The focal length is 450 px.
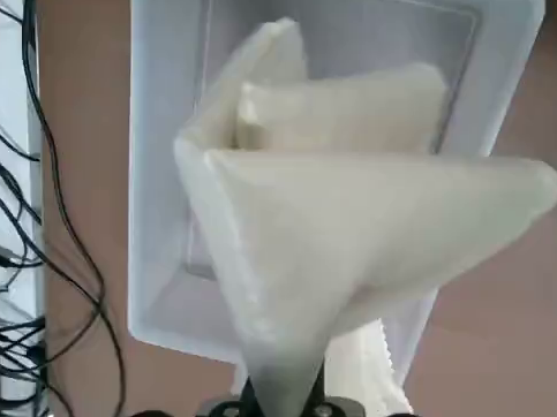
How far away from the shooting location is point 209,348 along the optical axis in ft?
1.295

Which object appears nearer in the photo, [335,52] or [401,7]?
[401,7]

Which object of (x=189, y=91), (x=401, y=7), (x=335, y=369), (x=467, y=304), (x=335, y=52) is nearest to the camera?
(x=335, y=369)

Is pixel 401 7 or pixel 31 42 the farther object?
pixel 31 42

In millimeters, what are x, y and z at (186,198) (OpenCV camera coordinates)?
(-90, -9, 453)

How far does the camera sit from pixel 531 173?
122 mm

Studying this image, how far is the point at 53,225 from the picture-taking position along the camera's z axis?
0.497 metres

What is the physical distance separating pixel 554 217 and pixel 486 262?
7.3cm

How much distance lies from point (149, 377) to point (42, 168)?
27.8cm

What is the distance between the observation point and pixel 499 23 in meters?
0.293

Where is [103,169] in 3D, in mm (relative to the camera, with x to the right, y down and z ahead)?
(-173, -38, 460)

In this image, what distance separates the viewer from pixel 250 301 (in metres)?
0.115

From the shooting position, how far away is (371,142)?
0.465ft

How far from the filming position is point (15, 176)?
1.587 ft

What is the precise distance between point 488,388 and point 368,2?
0.416 metres

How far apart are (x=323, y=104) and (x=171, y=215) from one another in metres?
0.305

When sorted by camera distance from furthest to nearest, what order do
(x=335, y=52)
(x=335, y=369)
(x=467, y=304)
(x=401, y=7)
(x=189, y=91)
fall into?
(x=467, y=304) > (x=189, y=91) > (x=335, y=52) > (x=401, y=7) > (x=335, y=369)

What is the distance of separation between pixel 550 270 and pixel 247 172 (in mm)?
402

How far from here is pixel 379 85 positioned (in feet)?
0.485

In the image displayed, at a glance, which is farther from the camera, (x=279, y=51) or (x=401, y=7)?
(x=401, y=7)

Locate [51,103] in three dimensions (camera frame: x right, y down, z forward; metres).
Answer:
(-0.213, -0.099, 0.442)

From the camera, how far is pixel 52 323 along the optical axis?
1.823ft

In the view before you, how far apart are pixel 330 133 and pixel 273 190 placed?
3.3 cm
